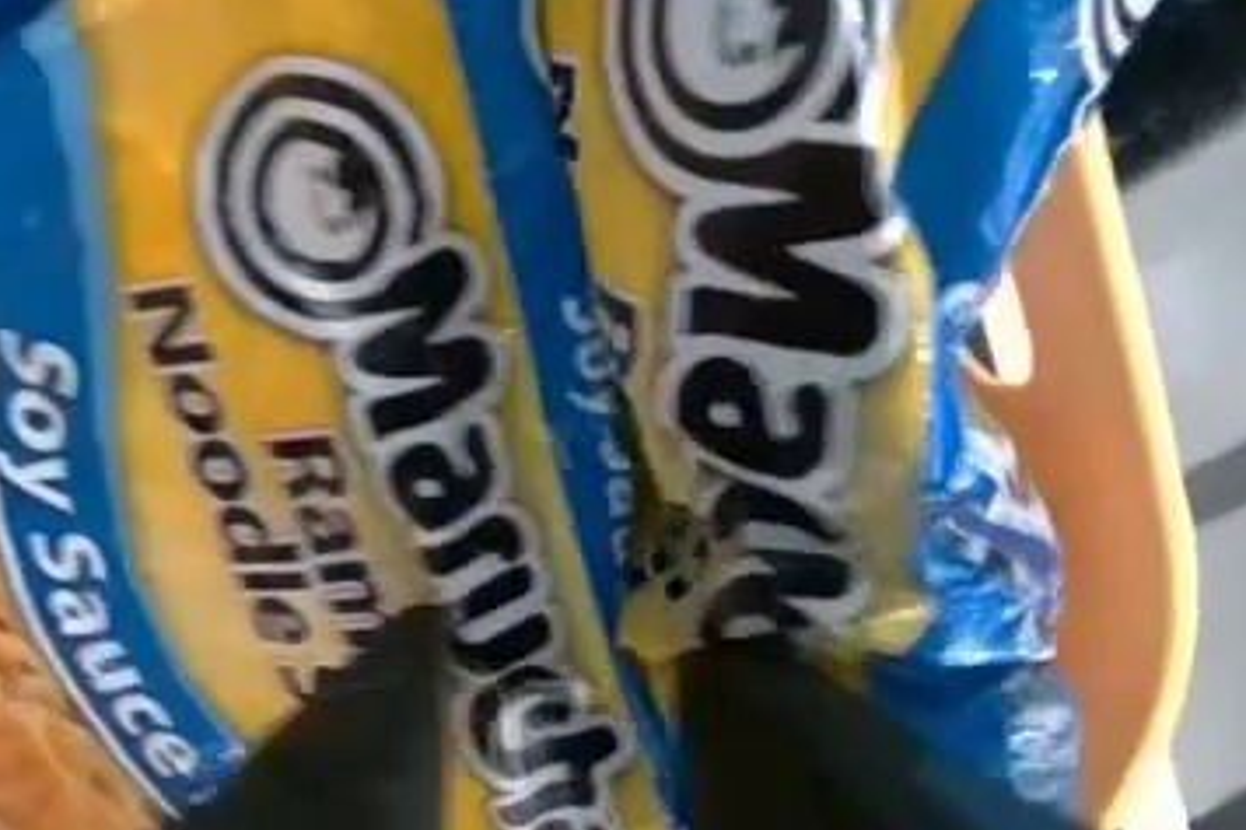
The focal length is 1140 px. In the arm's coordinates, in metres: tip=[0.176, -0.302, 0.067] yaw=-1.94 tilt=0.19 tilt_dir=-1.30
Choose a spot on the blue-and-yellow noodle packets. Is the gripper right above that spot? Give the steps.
Blue-and-yellow noodle packets: at (376, 285)
Going straight down, the gripper lands at: (576, 652)
Error right in the picture ~ -0.019 m
Error up in the picture ~ 0.036 m
Picture right, in the arm's axes = (cos(yaw), sin(yaw)) = (cos(-1.94), sin(-1.94)) = (-0.361, -0.933)
Picture up, in the arm's axes = (-sin(yaw), cos(yaw)) = (0.933, -0.361)
Move = error right * picture right + error up * picture up = -0.019 * (-0.361, -0.933) + 0.036 * (0.933, -0.361) = (0.040, 0.005) m
Goal = tip + move = (0.176, -0.302) + (0.040, 0.005) = (0.216, -0.297) m
Length of the move = sqrt(0.040**2 + 0.005**2) = 0.040 m
Lined up (within 0.02 m)? 0.040 >= 0.02, so no
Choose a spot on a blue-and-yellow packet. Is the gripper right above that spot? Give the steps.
Blue-and-yellow packet: at (582, 576)
Going straight down, the gripper lands at: (576, 652)
Error right in the picture ~ -0.002 m
Error up in the picture ~ 0.010 m
Picture right, in the arm's axes = (cos(yaw), sin(yaw)) = (cos(-1.94), sin(-1.94)) = (-0.361, -0.933)
Picture up, in the arm's axes = (-sin(yaw), cos(yaw)) = (0.933, -0.361)
Move = error right * picture right + error up * picture up = -0.002 * (-0.361, -0.933) + 0.010 * (0.933, -0.361) = (0.010, -0.002) m
Goal = tip + move = (0.176, -0.302) + (0.010, -0.002) = (0.186, -0.304) m
Length of the move = sqrt(0.010**2 + (-0.002)**2) = 0.010 m
Lined up (within 0.02 m)? 0.010 < 0.02, so yes
